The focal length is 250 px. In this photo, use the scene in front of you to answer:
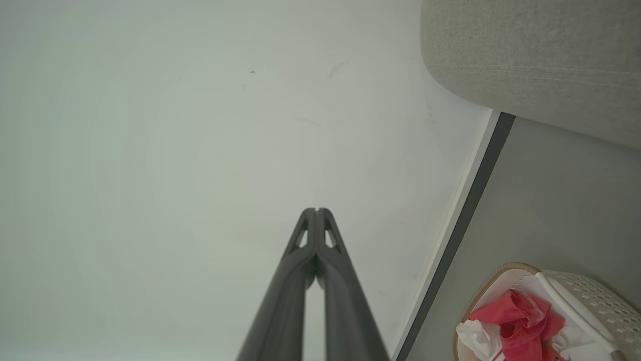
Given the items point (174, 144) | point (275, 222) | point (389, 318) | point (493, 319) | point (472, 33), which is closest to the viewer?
point (472, 33)

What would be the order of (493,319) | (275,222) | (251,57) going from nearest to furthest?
(493,319), (251,57), (275,222)

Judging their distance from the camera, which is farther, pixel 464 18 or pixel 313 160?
pixel 313 160

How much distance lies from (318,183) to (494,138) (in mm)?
435

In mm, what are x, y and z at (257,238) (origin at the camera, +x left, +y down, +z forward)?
(167, 107, 669)

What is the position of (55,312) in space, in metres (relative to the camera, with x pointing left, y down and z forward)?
(0.856, 0.366, 0.739)

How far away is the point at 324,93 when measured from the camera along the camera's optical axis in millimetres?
510

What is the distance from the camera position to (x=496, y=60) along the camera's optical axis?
0.216 m

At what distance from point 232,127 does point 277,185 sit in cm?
16.6

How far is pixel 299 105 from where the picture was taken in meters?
0.518

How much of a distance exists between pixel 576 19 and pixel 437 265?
2.335ft

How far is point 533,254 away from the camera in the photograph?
1.626 ft

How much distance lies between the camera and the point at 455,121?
21.74 inches

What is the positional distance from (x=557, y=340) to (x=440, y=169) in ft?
1.298

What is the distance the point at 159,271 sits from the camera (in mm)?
698

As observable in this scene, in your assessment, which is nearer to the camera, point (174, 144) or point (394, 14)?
point (394, 14)

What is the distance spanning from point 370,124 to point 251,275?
540 millimetres

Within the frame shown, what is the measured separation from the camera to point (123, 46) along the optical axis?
1.460ft

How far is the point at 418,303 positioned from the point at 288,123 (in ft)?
2.359

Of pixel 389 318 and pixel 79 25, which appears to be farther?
pixel 389 318

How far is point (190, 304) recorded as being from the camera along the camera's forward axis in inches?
30.15

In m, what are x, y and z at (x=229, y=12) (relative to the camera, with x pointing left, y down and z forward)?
(0.162, -0.345, 0.435)

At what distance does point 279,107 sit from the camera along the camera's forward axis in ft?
1.697
